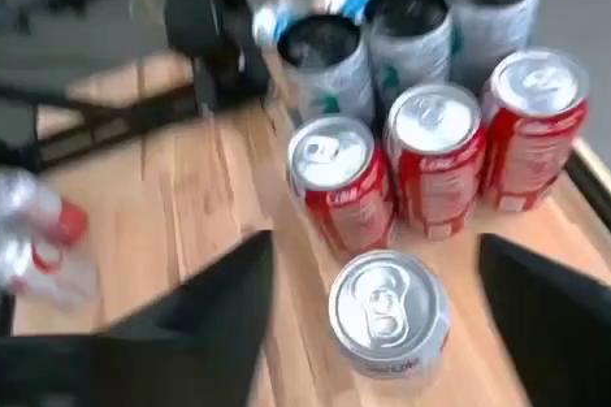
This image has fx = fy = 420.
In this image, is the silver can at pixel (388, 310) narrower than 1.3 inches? Nope
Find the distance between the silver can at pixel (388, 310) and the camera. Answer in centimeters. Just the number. 21.0
